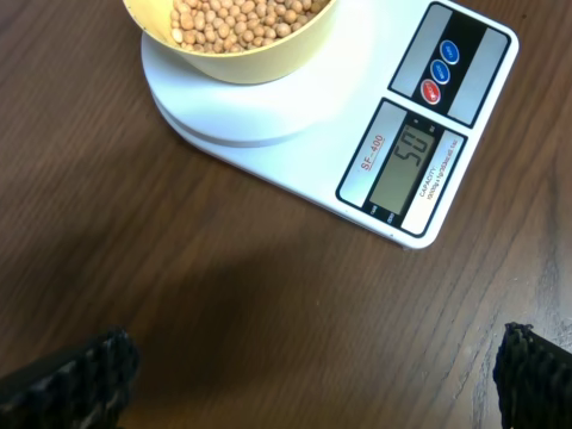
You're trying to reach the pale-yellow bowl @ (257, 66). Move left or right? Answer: left
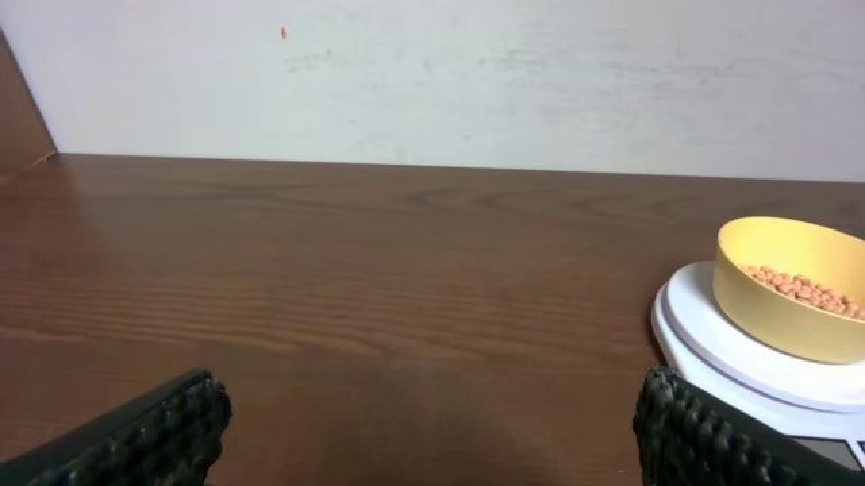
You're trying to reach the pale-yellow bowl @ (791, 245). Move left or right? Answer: right
